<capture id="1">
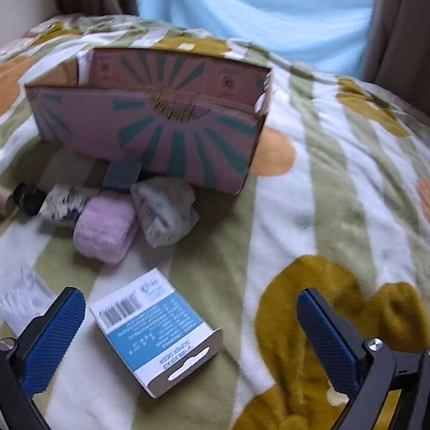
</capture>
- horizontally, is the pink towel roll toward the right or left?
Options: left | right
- left
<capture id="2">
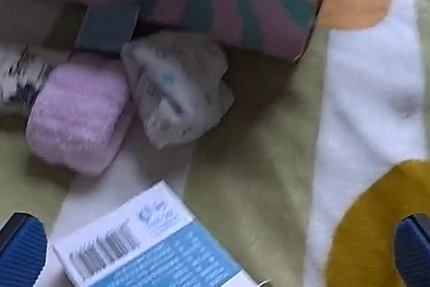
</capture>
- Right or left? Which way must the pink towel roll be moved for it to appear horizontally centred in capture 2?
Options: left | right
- right
